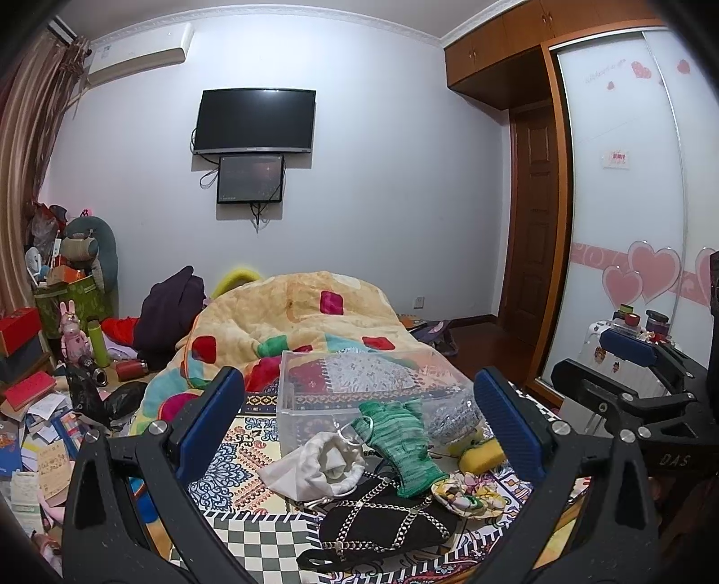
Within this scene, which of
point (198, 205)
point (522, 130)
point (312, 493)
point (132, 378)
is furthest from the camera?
point (522, 130)

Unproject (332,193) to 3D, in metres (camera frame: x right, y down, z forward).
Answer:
(-0.177, -0.624, 1.699)

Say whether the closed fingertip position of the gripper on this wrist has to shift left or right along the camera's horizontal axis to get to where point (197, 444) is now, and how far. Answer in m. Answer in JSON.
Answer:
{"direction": "left", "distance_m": 0.052}

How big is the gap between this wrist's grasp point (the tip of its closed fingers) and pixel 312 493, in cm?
16.8

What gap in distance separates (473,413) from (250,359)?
0.65 meters

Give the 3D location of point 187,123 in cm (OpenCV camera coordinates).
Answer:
(-108.3, -104.6, 124.6)

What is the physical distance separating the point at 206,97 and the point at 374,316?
1624 millimetres

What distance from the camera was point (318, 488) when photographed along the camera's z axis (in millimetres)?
196

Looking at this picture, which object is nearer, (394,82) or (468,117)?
(394,82)

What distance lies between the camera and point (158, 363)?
74.1cm

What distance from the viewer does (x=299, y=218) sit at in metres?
1.67

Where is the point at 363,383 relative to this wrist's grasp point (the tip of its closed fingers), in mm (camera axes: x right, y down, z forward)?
(7, 136, 358)

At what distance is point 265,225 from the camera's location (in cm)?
161.0

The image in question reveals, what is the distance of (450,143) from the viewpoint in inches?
74.16

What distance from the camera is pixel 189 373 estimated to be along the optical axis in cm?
61.3

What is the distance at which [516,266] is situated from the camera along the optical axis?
7.011 ft

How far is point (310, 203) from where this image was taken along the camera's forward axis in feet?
5.47

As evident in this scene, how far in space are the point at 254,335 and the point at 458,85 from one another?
2.28 metres

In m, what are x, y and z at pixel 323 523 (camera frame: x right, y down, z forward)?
(-0.032, 0.203, 0.175)

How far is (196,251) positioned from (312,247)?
755 millimetres

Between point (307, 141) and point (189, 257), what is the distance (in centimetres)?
102.0

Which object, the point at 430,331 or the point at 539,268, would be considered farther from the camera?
the point at 539,268

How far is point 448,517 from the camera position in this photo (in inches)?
6.66

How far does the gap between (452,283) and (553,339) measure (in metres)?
1.09

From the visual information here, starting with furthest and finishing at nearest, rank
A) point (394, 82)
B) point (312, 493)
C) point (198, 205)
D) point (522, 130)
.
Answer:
point (522, 130)
point (394, 82)
point (198, 205)
point (312, 493)

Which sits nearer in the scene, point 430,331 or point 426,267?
point 430,331

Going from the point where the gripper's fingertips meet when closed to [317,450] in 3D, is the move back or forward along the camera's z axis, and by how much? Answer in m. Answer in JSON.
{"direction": "forward", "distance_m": 0.094}
